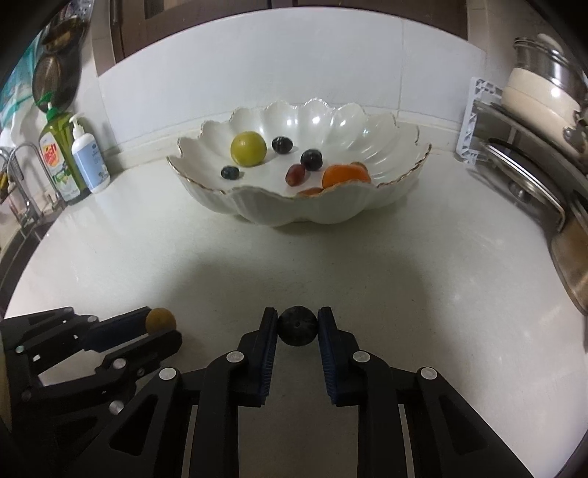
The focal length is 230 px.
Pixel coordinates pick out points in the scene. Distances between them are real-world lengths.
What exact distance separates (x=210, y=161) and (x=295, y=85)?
0.196 m

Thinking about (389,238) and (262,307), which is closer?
(262,307)

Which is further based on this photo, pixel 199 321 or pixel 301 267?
pixel 301 267

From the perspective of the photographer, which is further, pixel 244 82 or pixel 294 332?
pixel 244 82

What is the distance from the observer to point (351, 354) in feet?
0.263

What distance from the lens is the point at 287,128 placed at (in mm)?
319

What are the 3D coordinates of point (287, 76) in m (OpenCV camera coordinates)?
(-0.017, -0.287, 0.288)

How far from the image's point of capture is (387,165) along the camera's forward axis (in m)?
0.228

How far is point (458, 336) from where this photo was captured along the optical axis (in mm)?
127

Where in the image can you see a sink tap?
(18, 173)

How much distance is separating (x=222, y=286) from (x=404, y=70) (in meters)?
0.418

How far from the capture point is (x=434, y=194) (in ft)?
0.789

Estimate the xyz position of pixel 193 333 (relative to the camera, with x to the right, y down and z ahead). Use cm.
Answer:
(-7.5, 5.8, 14.3)

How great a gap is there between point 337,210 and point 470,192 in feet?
0.807

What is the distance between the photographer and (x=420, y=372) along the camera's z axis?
0.218ft

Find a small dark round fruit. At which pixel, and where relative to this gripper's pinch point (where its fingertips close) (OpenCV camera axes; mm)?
[297, 325], offset (-1, 2, -15)

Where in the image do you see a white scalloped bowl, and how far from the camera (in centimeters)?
(331,210), 15.3 centimeters

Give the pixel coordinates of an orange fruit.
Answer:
(346,176)

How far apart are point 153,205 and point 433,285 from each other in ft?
1.097

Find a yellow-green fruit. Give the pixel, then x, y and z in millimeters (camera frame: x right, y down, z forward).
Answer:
(248, 149), at (-61, -129, 259)

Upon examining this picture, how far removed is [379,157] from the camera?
0.819 feet

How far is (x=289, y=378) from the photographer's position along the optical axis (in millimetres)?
122
